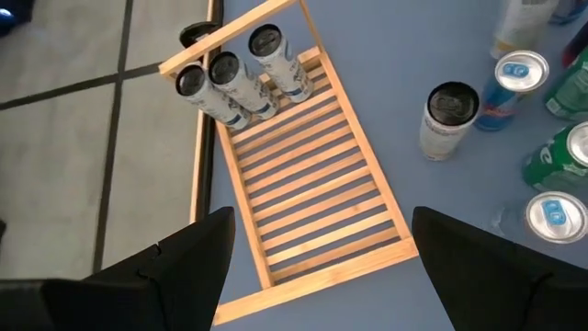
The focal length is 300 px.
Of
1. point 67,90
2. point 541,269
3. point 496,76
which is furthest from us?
point 67,90

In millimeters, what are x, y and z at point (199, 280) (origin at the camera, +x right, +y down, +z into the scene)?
(-25, 29, 77)

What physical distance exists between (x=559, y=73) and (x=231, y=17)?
0.637m

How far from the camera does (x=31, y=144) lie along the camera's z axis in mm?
2230

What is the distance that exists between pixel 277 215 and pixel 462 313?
0.464 m

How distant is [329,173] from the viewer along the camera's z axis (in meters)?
0.521

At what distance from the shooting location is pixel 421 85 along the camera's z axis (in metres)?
0.509

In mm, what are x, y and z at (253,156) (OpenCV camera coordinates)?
(-85, -21, 577)

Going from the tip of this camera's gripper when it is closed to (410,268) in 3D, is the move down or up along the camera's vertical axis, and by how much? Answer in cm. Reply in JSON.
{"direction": "down", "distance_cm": 13.3}

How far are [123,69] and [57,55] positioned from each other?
31.98 inches

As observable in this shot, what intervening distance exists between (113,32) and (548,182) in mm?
2759

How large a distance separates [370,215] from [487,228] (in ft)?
0.547

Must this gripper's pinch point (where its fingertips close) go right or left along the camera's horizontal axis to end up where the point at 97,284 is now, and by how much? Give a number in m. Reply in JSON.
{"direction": "left", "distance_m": 0.040}

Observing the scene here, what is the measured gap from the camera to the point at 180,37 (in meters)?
0.675

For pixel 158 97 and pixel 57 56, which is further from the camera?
pixel 57 56

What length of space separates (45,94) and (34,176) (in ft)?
2.210

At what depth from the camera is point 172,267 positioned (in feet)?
0.210

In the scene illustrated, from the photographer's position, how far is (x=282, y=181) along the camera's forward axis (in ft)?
1.798

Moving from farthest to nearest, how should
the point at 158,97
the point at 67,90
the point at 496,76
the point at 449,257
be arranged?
1. the point at 67,90
2. the point at 158,97
3. the point at 496,76
4. the point at 449,257

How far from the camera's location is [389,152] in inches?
19.69

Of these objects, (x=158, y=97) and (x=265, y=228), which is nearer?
(x=265, y=228)

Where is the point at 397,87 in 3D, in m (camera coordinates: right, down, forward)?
(0.176, -0.141, 0.521)

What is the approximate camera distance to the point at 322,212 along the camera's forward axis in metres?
0.511

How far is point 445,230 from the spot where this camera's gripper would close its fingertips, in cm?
4.0

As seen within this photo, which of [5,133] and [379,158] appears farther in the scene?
[5,133]

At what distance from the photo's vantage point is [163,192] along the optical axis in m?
1.712

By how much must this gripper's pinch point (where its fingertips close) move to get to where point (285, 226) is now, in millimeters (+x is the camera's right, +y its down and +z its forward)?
(-31, 84, 416)
